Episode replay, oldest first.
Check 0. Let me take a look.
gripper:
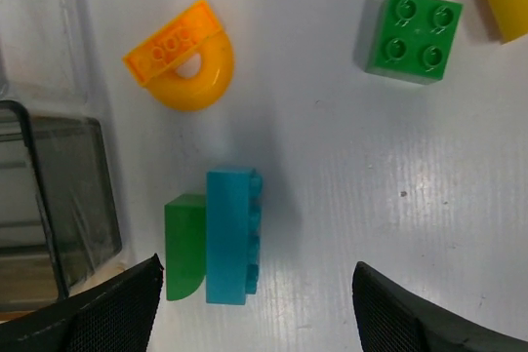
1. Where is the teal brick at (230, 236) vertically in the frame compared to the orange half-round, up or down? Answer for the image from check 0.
Down.
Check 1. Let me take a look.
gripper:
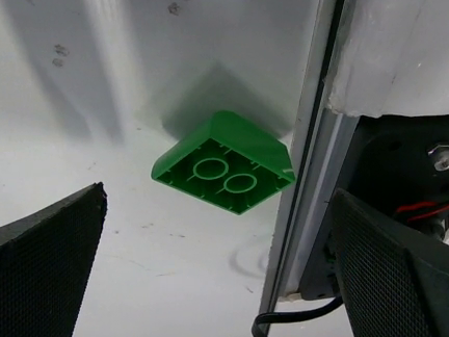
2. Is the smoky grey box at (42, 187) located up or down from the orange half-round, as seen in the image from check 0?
Down.
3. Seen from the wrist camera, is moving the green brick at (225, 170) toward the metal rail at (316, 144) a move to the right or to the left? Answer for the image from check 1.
Right.
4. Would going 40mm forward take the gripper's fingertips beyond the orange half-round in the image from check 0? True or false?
False.
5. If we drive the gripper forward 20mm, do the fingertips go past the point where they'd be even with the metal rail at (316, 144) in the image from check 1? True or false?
False.
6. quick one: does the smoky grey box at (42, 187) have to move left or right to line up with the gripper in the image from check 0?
Right.
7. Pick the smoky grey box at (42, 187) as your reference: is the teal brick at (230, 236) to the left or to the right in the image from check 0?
Right.
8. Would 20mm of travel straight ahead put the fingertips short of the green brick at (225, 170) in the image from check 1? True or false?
False.
